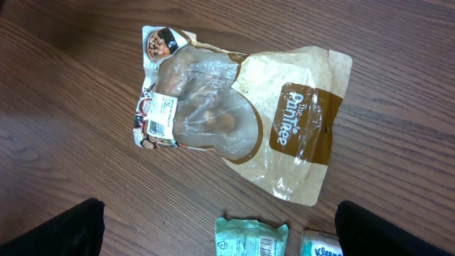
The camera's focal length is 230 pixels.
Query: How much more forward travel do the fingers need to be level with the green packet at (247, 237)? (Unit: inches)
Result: approximately 4.1 inches
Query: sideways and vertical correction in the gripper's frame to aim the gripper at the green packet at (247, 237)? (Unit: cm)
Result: 2.3 centimeters right, 14.0 centimeters down
